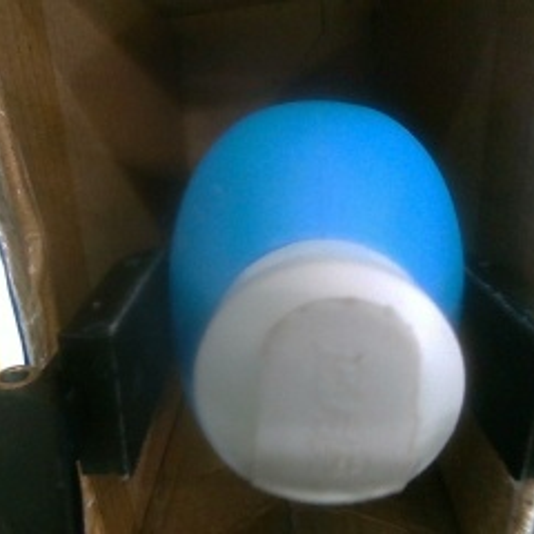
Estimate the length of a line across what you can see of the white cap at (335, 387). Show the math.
True size ≈ 3.7 cm
Edge pixels: (234, 286), (420, 472)
Apparent size = √((420 - 234)² + (472 - 286)²) = 263 px
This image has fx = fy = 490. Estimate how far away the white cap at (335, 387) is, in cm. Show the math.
Distance from the camera = focal length × true size / apparent size = 490 × 3.7 / 263 = 6.9 cm
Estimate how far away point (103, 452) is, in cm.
7.6
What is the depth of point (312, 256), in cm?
6.8
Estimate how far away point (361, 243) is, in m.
0.074
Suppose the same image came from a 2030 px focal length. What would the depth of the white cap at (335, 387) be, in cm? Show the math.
Distance from the camera = focal length × true size / apparent size = 2030 × 3.7 / 263 = 28.6 cm
